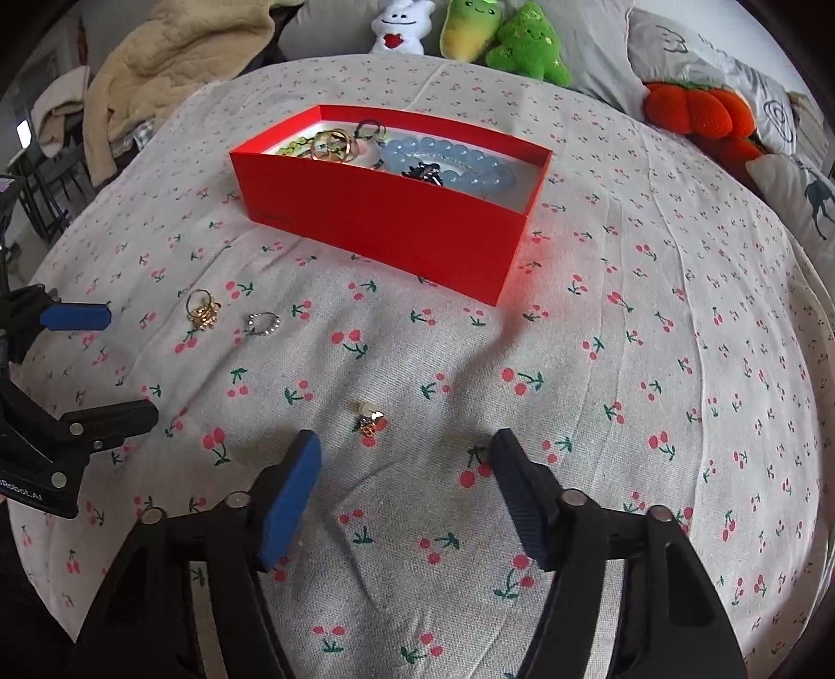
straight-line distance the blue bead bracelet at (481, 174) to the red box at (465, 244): 6 centimeters.
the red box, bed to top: 5 centimeters.
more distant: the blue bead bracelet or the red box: The blue bead bracelet.
